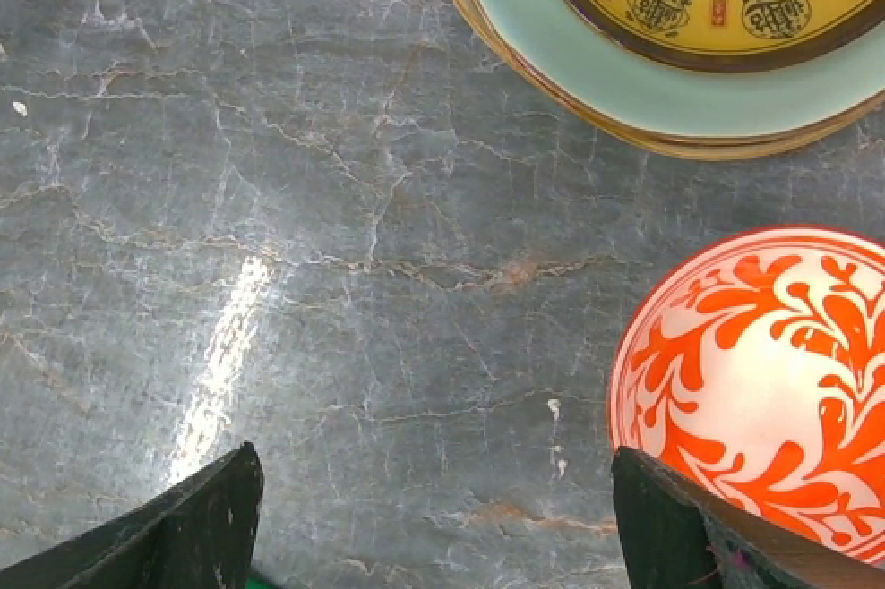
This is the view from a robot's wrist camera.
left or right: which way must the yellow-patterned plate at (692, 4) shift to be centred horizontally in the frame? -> left
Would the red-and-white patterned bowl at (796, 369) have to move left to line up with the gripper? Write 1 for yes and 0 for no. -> 1
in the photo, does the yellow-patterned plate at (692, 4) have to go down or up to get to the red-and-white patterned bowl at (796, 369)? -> down
